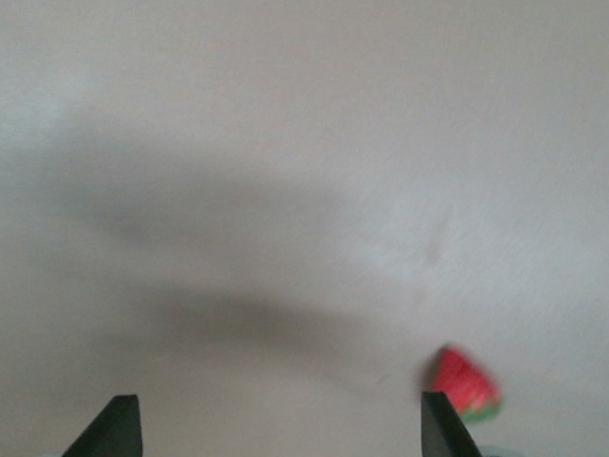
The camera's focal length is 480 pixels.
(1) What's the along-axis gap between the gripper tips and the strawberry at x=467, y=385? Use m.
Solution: 0.059
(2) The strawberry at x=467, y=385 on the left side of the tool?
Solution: No
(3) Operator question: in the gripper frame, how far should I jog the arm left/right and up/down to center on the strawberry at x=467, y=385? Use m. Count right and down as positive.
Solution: 0.085, 0.022
